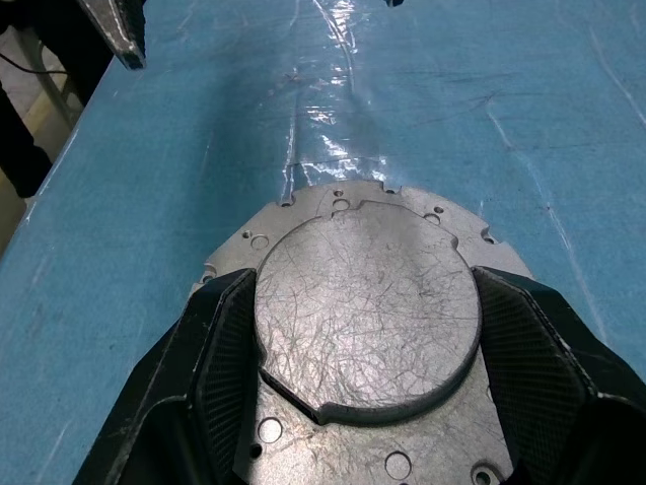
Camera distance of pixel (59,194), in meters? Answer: ~0.203 meters
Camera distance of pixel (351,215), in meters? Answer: ~0.114 meters
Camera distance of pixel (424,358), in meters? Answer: ~0.086 meters
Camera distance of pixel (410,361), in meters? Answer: ~0.085 meters
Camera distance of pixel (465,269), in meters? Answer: ~0.102 meters
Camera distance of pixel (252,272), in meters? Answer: ~0.100 meters
